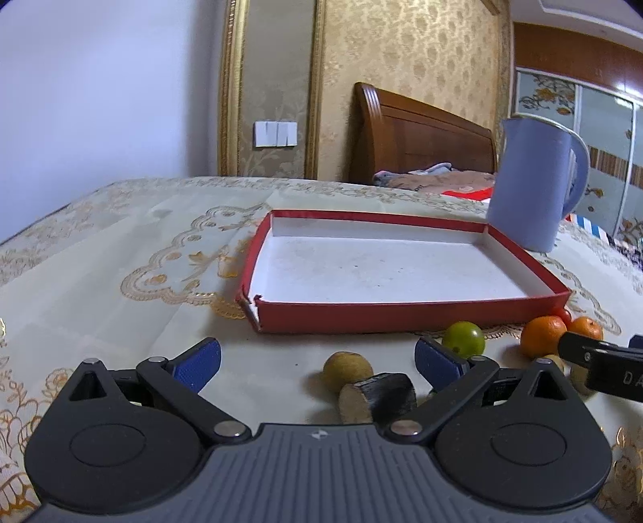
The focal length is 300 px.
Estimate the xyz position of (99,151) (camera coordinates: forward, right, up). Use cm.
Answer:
(68.9, -66.8, 35.2)

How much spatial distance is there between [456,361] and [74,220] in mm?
602

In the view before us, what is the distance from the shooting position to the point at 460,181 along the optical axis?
4.595 ft

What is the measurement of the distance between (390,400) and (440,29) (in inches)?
85.33

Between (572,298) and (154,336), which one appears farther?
(572,298)

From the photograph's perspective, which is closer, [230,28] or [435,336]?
[435,336]

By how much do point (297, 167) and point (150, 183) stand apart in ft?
1.951

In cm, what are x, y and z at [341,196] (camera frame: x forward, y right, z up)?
(59.1, 4.6, 14.1)

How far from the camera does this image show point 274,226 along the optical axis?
37.1 cm

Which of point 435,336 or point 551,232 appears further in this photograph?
point 551,232

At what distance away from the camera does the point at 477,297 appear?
0.280 meters

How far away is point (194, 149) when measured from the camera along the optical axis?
2.994 feet

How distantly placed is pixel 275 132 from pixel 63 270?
2.888 ft

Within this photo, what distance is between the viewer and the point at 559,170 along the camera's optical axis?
37.5cm

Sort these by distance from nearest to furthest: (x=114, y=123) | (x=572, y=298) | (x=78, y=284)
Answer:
(x=78, y=284) → (x=572, y=298) → (x=114, y=123)

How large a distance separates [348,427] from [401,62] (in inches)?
68.37

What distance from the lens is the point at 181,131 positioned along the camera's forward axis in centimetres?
85.6

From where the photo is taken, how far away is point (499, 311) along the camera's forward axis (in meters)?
0.225

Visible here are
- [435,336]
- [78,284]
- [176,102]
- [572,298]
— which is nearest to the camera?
[435,336]

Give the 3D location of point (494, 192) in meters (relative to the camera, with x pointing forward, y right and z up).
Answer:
(0.480, 0.328, 0.139)

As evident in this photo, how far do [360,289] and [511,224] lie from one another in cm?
34.9

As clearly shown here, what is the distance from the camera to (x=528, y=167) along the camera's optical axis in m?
0.398

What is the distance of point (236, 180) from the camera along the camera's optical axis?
0.675 m
